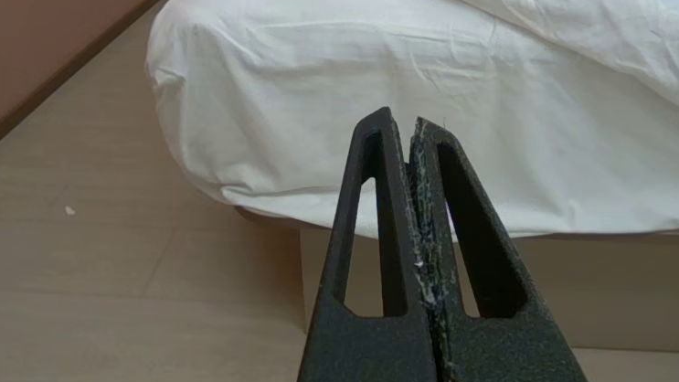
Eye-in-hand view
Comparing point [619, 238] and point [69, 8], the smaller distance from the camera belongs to point [619, 238].
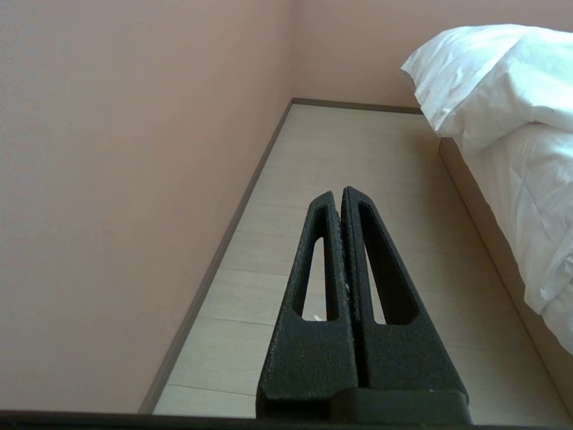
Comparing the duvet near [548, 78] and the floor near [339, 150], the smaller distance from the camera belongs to the duvet.
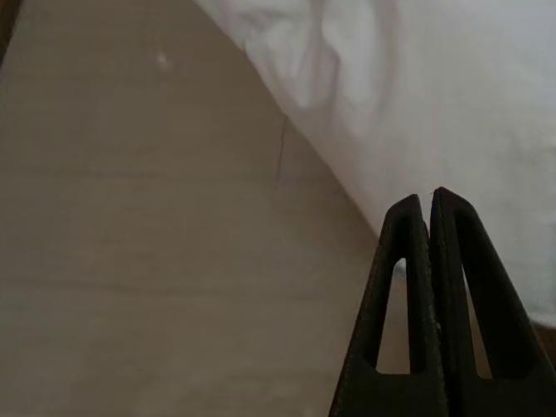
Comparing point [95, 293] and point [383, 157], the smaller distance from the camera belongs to point [383, 157].
